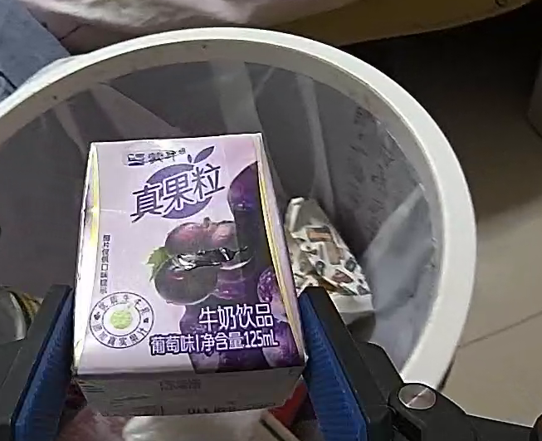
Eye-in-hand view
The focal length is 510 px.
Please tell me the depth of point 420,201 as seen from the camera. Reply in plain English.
It's 199 millimetres away.
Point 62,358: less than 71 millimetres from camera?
no
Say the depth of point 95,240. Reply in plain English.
117 millimetres or so.
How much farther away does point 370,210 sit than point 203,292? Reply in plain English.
150 millimetres farther.
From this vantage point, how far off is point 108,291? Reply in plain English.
The camera is 108 millimetres from point 108,291.
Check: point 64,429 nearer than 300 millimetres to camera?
yes
